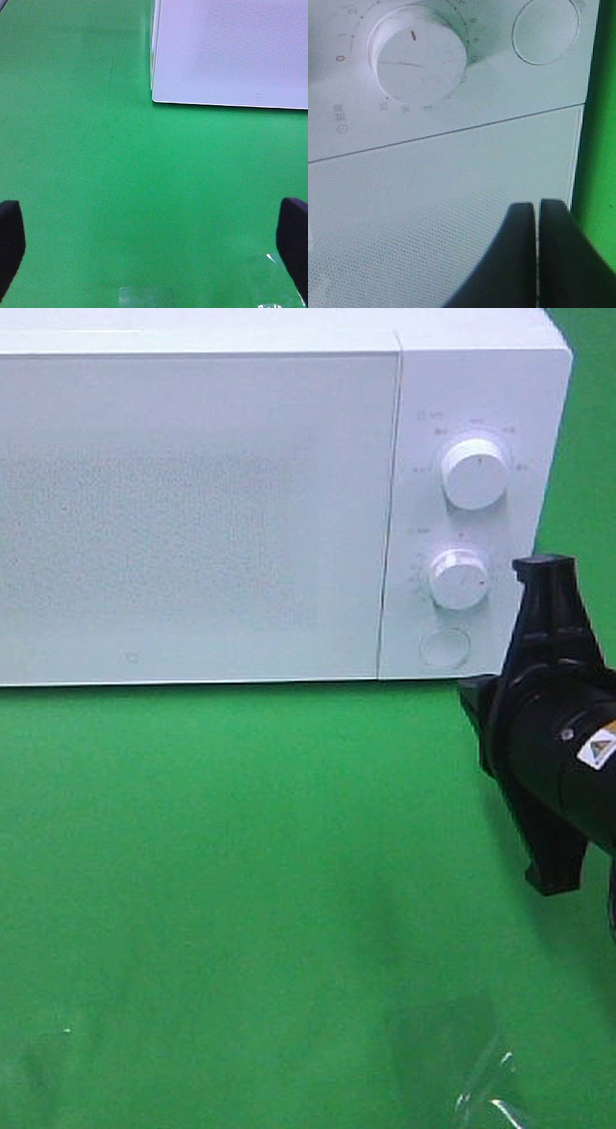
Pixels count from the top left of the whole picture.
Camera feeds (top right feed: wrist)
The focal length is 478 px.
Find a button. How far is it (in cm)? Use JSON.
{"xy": [545, 27], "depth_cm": 21.5}
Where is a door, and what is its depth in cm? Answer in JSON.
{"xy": [392, 225], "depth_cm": 24.3}
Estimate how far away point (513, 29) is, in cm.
20.9
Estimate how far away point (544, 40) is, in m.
0.22
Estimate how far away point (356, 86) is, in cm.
19.5
